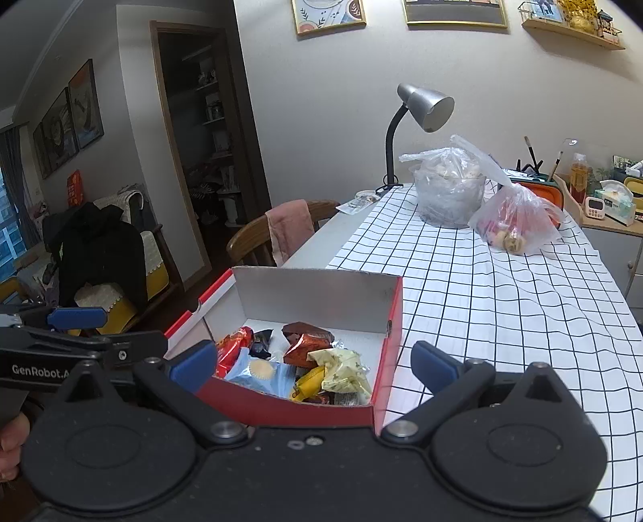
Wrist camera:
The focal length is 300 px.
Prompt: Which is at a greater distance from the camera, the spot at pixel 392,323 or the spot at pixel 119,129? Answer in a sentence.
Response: In this photo, of the spot at pixel 392,323 and the spot at pixel 119,129, the more distant one is the spot at pixel 119,129.

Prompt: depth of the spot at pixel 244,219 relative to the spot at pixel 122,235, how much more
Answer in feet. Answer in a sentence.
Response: The extra depth of the spot at pixel 244,219 over the spot at pixel 122,235 is 6ft.

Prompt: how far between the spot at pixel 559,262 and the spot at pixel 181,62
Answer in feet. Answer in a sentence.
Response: Going straight from the spot at pixel 559,262 to the spot at pixel 181,62 covers 12ft.

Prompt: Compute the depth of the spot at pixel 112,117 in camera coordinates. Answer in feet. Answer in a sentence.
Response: The camera is separated from the spot at pixel 112,117 by 5ft.

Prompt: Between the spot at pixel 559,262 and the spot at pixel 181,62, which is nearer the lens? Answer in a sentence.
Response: Of the spot at pixel 181,62 and the spot at pixel 559,262, the lower depth value goes to the spot at pixel 559,262.

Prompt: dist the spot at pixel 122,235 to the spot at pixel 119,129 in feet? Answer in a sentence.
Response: The straight-line distance between the spot at pixel 122,235 and the spot at pixel 119,129 is 3ft.

